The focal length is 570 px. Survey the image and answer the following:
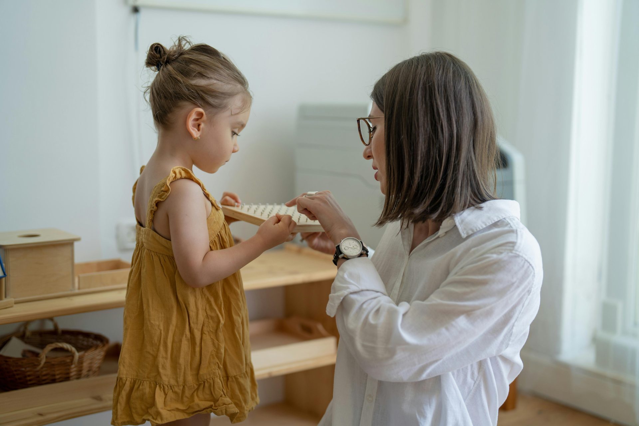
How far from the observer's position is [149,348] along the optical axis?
1.16m

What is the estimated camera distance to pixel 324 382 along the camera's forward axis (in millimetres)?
2076

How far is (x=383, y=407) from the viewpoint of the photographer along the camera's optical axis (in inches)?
39.9

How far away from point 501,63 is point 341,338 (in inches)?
63.3

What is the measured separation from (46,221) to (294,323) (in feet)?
3.00

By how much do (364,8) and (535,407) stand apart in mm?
1721

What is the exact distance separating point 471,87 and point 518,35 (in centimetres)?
137

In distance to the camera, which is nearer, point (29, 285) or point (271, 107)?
point (29, 285)

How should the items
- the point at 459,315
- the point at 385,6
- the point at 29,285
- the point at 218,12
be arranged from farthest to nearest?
the point at 385,6, the point at 218,12, the point at 29,285, the point at 459,315

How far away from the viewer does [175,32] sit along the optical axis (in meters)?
1.92

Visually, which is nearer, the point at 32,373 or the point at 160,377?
the point at 160,377

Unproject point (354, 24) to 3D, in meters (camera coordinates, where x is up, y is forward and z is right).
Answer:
(0.77, 2.32, 0.14)

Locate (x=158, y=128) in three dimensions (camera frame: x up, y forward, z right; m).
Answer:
(0.18, 1.20, -0.34)

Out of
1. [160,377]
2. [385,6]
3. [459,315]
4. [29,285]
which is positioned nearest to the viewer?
[459,315]

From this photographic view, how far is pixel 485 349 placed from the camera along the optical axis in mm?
920

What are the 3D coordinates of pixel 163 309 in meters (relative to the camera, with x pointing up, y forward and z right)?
(-0.20, 1.17, -0.32)

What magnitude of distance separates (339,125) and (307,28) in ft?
1.69

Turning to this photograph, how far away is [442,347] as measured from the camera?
2.91 feet

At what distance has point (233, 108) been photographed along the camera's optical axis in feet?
3.92

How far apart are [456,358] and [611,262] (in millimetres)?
1389

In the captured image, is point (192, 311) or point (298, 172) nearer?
point (192, 311)

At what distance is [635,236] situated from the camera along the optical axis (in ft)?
6.37

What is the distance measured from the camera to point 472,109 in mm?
977
